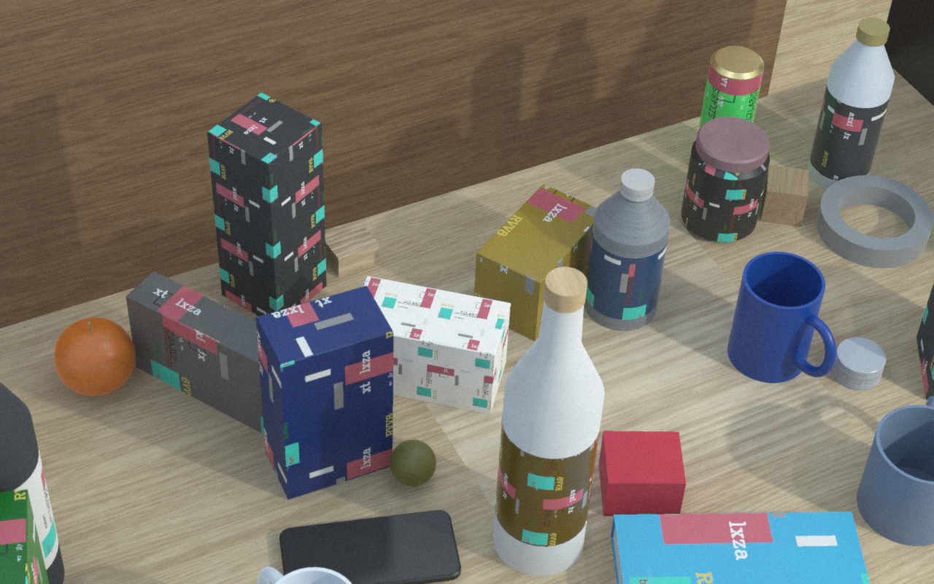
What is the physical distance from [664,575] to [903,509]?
0.693ft

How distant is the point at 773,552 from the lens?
139.3 centimetres

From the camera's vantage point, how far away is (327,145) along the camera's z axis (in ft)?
6.25

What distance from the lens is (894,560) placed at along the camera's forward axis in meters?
1.43

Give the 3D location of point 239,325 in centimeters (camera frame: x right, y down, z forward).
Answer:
(-19.5, 2.8, 146.5)

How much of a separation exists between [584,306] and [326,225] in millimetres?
464

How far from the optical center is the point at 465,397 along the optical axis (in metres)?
1.52

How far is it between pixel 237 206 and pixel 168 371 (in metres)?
0.16

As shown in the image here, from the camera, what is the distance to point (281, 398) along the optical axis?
4.466 feet

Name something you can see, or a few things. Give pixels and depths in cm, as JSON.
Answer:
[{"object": "box", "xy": [444, 344], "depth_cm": 147.7}, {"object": "cube", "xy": [785, 196], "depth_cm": 169.5}]

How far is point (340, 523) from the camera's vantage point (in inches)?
56.09

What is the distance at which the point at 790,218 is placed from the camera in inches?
67.47

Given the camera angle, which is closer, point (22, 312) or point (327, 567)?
point (327, 567)

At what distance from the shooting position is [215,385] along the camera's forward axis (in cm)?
149.4

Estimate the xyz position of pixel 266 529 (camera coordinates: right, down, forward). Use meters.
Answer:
(-0.167, 0.198, 1.427)

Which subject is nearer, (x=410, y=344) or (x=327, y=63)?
(x=410, y=344)

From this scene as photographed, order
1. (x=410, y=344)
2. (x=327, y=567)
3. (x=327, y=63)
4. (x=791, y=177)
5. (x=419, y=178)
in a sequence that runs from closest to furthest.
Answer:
(x=327, y=567), (x=410, y=344), (x=791, y=177), (x=327, y=63), (x=419, y=178)

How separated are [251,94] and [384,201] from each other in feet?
0.85
